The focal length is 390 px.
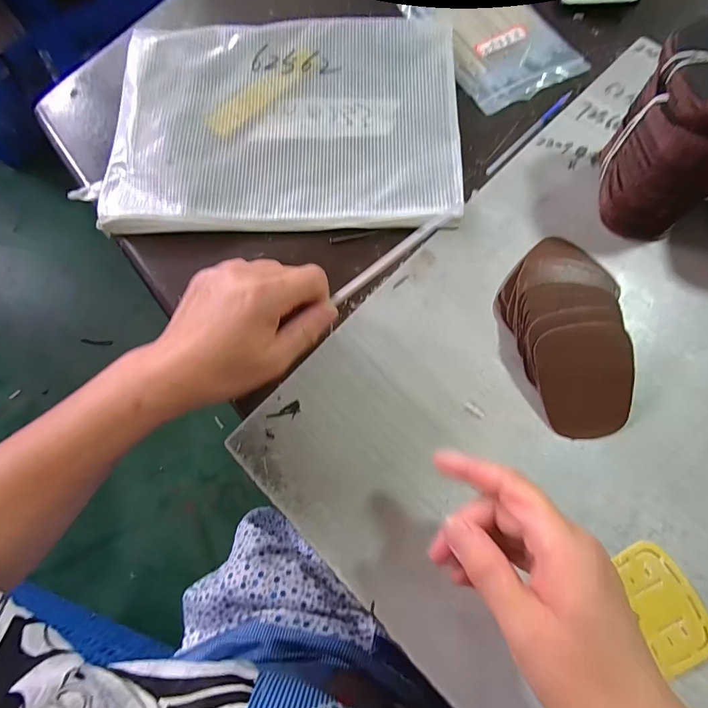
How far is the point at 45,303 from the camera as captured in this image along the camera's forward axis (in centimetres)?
131.8

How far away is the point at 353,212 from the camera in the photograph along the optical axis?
0.34 m

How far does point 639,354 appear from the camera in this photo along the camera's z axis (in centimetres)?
30.7

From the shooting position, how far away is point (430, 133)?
0.36 m

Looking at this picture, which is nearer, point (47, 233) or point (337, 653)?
point (337, 653)

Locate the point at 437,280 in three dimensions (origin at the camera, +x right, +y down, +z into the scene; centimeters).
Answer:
(7.0, -6.2, 32.8)

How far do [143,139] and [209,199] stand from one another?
8.6 cm

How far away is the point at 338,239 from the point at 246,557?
338mm

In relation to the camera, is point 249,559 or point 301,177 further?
point 249,559

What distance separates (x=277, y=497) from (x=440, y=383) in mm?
149

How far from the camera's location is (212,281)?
0.26 metres

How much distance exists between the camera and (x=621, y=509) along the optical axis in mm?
279

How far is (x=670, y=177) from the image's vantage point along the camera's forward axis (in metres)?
0.28

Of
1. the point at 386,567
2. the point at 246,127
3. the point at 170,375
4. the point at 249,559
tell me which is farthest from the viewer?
the point at 249,559

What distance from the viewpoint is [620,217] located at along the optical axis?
1.060ft

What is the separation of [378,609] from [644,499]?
20.3 centimetres

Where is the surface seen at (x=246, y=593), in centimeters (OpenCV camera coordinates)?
(-10.8, 24.0, 39.8)

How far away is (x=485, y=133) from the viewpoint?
36.7 centimetres

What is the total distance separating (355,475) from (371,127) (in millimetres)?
317

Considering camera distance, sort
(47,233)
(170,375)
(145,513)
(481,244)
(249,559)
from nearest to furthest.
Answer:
1. (170,375)
2. (481,244)
3. (249,559)
4. (145,513)
5. (47,233)

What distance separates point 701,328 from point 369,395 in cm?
27.0

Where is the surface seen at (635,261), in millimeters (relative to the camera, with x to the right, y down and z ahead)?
(236, -78, 328)

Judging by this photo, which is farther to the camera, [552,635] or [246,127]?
[246,127]
